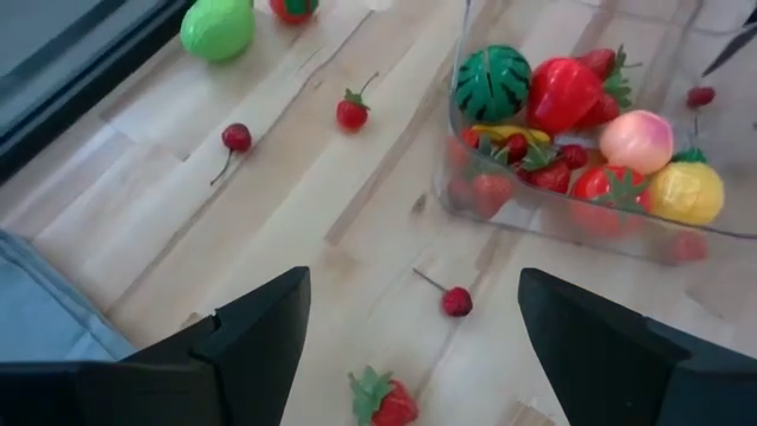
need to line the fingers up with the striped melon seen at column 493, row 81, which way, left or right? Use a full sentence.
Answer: The striped melon seen at column 493, row 81 lies to the gripper's right.
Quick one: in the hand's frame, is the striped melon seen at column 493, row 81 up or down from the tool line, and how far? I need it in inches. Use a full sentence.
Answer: The up/down move of the end effector in its own frame that lines it up with the striped melon seen at column 493, row 81 is 2.1 inches up.
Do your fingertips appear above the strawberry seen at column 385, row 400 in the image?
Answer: Yes.
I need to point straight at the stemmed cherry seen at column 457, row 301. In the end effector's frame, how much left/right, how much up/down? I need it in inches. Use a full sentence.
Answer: In gripper coordinates, pointing the fingers straight at the stemmed cherry seen at column 457, row 301 calls for a shift of 1.7 inches right and 3.7 inches down.
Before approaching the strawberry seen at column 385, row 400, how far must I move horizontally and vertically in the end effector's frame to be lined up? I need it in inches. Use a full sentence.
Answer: The in-plane displacement from the gripper axis to the strawberry seen at column 385, row 400 amounts to 0.3 inches left and 5.4 inches down.
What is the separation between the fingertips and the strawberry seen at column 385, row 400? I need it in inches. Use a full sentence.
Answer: Measured at the fingertips, my distance to the strawberry seen at column 385, row 400 is 6.5 inches.
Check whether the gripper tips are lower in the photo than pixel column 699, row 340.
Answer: No.
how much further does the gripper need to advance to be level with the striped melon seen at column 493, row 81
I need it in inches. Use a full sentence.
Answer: The along-axis distance from the fingertips to the striped melon seen at column 493, row 81 works out to 8.3 inches.
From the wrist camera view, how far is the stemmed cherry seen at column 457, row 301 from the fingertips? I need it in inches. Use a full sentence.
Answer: The distance from the fingertips to the stemmed cherry seen at column 457, row 301 is 6.9 inches.
